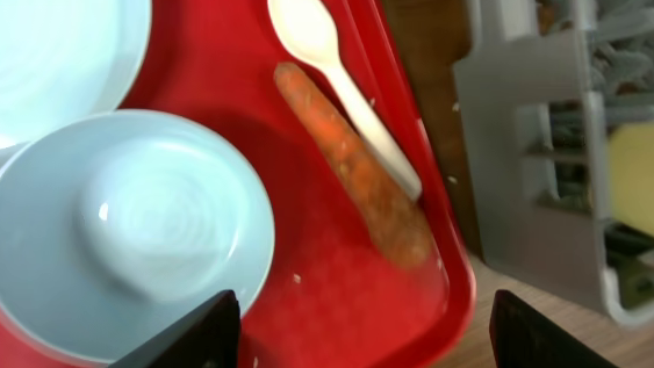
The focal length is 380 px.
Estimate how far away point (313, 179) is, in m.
0.241
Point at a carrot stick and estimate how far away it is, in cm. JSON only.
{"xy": [395, 221], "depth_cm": 22.3}
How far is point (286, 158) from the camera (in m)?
0.234
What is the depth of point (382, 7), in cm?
24.4
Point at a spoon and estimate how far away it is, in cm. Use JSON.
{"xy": [304, 26], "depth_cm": 22.0}
